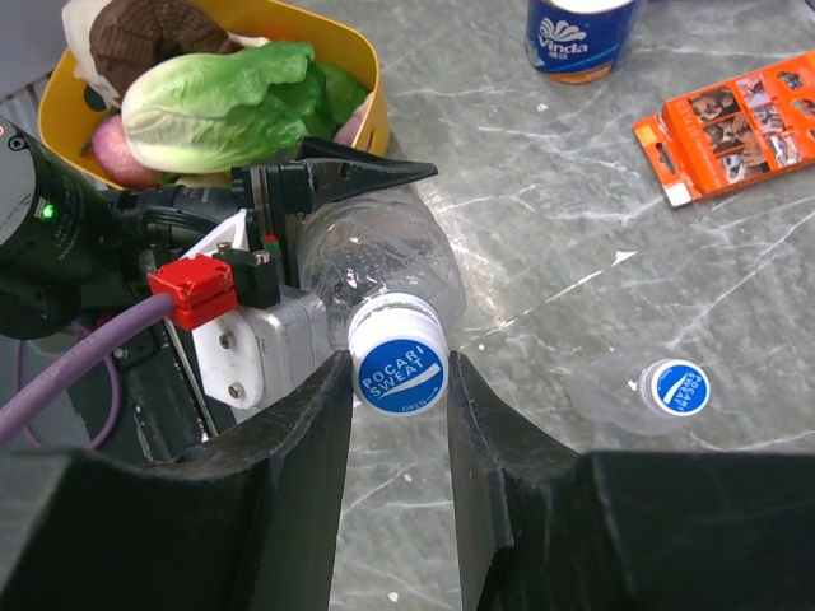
Question: How far should you strafe to line up with the bottle located at column 641, row 388, in inches?
Answer: 5.1 inches right

Question: How far is it, along the gripper's heading, from the fingertips to the bottle located at column 641, row 388, in inches?
Answer: around 2.4 inches

Question: Measure how far the cap located at column 397, row 344 is from the gripper's fingertips. Use inches.
Answer: around 0.6 inches

